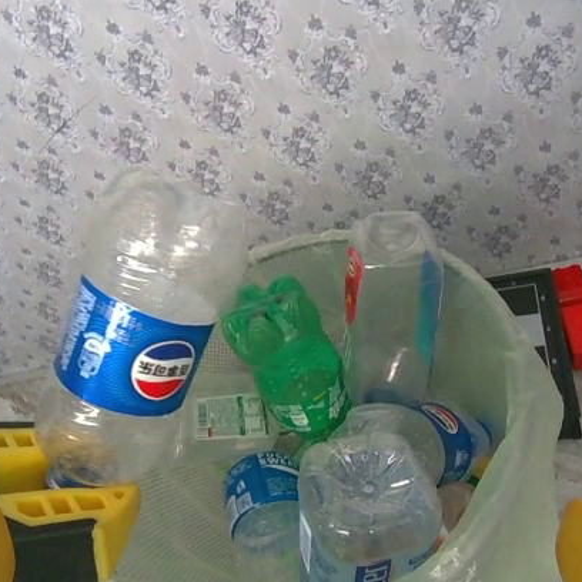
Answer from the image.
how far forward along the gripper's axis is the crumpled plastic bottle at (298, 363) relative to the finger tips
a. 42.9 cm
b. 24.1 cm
b.
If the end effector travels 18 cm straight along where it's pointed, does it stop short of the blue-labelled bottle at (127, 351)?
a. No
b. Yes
a.
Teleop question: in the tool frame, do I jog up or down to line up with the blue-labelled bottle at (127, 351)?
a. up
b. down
b.
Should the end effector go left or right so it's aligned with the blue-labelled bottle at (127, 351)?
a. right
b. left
b.
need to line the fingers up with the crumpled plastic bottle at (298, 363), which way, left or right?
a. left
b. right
b.
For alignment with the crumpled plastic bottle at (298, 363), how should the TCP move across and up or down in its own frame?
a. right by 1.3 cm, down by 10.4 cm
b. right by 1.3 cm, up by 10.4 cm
a.
